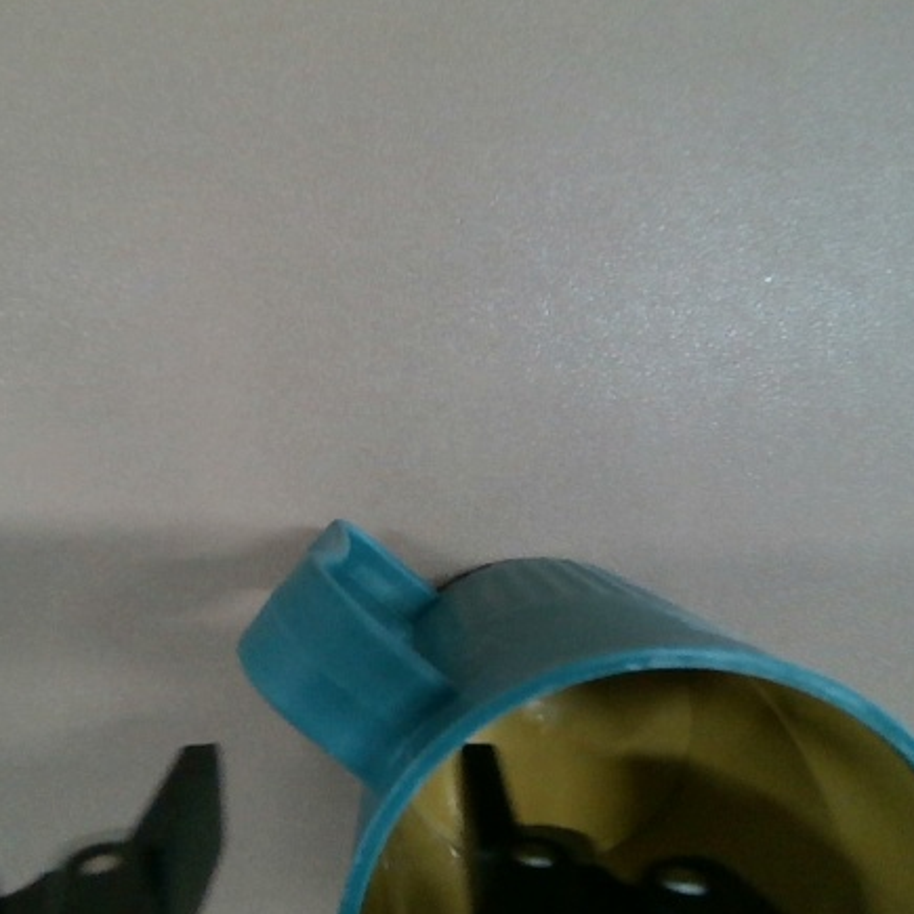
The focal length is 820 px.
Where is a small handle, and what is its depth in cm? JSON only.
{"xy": [328, 652], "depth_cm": 11.3}
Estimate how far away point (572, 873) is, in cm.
11.1
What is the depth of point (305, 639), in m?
0.115
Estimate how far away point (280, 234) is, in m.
0.183
